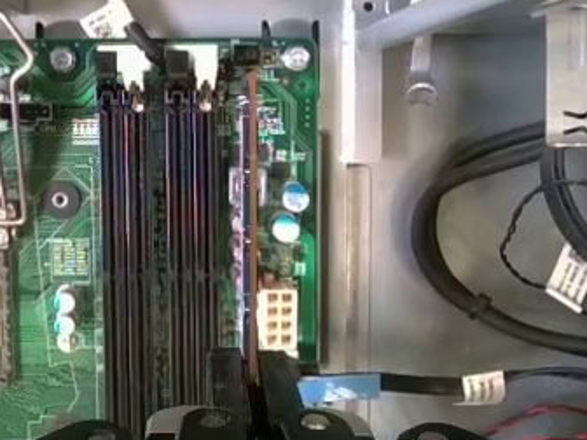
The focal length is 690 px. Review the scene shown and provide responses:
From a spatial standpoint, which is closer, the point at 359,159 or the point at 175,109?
the point at 175,109

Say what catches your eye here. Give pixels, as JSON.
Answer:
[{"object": "ram", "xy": [248, 238]}]

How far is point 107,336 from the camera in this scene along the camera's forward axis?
0.693ft

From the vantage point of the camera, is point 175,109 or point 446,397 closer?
point 175,109

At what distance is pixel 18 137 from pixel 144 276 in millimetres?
57

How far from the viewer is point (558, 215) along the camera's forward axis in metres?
0.219

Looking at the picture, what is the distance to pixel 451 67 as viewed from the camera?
0.235m

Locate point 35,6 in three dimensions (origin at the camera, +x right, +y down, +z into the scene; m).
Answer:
(-0.082, -0.068, 0.206)

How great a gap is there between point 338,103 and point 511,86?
60 millimetres

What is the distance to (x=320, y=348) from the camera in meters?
0.238

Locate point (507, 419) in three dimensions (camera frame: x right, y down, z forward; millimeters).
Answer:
(73, 69, 257)

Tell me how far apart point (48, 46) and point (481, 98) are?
0.468ft

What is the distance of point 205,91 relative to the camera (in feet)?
0.646

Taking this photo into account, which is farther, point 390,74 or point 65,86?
point 390,74

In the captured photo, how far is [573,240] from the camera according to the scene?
0.716 ft

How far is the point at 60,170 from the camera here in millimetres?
207

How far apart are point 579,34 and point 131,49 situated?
119mm

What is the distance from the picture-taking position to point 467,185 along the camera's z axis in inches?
9.59
